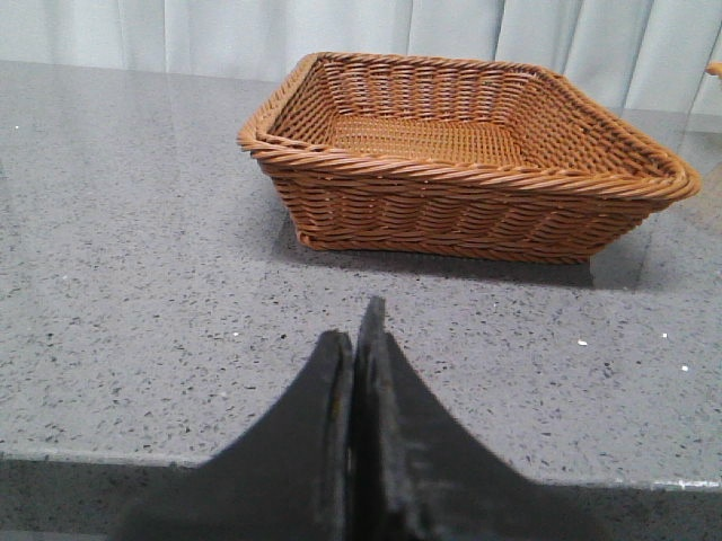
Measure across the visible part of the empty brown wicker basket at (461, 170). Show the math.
Actual span ≈ 23.5 cm
Edge pixels: (240, 145), (696, 171)
Apparent span = sqrt((696 - 240)^2 + (171 - 145)^2) = 457 px
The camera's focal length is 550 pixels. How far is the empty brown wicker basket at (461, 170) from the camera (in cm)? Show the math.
Distance = focal length * actual span / apparent span = 550 * 23.5 / 457 = 28.3 cm
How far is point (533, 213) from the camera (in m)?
0.28
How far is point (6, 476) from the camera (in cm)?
18.0
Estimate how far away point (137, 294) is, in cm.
26.7
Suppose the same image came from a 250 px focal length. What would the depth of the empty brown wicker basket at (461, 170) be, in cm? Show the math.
Distance = focal length * actual span / apparent span = 250 * 23.5 / 457 = 12.9 cm
